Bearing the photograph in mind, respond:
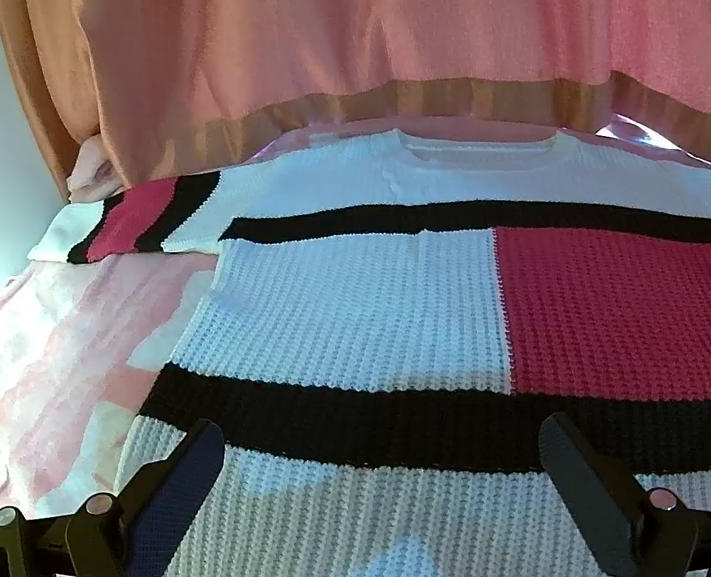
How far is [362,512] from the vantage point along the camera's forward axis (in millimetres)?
158

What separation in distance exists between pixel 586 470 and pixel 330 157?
0.413 m

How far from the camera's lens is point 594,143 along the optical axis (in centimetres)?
40.0

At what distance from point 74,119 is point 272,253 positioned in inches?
16.67

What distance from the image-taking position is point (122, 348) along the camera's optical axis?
0.274 m

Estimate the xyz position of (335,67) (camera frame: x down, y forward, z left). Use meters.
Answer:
(-0.266, 0.420, 0.027)

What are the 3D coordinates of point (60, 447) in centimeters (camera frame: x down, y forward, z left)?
(11.6, 21.8, 22.6)

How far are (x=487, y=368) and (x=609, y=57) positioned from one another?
1.476ft

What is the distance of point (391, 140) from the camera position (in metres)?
0.441

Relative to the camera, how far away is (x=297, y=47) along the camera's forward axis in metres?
0.396

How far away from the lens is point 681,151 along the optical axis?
1.258 ft

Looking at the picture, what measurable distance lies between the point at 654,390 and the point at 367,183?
1.004 ft

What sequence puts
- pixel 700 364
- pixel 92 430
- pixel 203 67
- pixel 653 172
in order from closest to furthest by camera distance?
pixel 700 364 < pixel 92 430 < pixel 653 172 < pixel 203 67

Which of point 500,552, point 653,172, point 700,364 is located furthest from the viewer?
point 653,172

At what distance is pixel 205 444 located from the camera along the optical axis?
0.094m

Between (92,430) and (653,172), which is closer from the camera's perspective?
(92,430)

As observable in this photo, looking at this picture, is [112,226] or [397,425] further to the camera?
[112,226]

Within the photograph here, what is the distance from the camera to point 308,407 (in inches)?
8.04

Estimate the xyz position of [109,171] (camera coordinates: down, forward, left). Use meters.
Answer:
(-0.168, 0.462, 0.348)

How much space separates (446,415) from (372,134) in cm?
38.5

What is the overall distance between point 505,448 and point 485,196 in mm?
234

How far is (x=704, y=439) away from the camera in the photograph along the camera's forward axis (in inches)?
5.47

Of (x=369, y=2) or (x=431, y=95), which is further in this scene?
(x=431, y=95)
